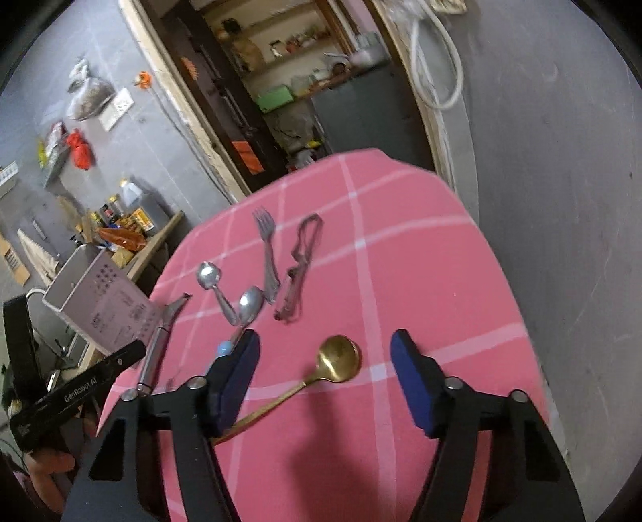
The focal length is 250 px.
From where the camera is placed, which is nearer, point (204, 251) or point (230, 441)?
point (230, 441)

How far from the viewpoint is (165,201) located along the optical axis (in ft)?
2.512

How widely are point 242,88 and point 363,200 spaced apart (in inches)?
62.44

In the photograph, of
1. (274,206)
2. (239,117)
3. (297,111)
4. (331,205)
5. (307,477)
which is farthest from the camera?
(297,111)

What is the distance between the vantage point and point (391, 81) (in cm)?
82.7

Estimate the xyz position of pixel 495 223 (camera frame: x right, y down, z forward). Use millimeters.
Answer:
(640, -175, 739)

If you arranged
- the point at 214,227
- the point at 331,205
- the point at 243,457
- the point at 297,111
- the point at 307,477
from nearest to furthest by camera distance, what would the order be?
the point at 307,477
the point at 243,457
the point at 331,205
the point at 214,227
the point at 297,111

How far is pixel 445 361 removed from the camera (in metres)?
0.112

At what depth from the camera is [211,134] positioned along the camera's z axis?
67.0 centimetres

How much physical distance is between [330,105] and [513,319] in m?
1.083

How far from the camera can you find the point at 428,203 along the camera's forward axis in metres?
0.204

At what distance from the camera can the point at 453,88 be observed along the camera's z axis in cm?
51.9

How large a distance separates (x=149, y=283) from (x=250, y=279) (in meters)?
0.754

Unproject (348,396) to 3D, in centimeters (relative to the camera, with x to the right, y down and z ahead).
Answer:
(1.5, 7.0, 12.5)

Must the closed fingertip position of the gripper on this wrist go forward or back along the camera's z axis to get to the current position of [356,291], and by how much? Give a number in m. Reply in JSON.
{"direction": "forward", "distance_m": 0.040}

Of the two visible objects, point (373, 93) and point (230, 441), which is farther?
point (373, 93)

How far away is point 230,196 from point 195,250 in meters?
0.468

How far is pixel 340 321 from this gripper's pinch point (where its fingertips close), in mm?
33

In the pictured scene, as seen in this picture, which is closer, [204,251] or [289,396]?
[289,396]

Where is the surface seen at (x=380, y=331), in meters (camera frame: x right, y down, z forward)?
(0.035, 0.036, 0.142)

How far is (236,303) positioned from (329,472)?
0.629 ft

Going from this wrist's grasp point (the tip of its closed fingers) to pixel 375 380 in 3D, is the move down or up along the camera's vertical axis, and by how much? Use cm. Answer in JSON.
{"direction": "down", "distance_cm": 2.4}

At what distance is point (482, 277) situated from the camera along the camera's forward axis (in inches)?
5.25

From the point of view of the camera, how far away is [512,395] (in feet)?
0.201

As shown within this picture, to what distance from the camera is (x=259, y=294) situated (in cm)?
22.6

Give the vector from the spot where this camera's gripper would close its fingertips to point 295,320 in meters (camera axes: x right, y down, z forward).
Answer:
(-0.021, 0.000, 0.054)

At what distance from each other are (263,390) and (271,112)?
6.704 feet
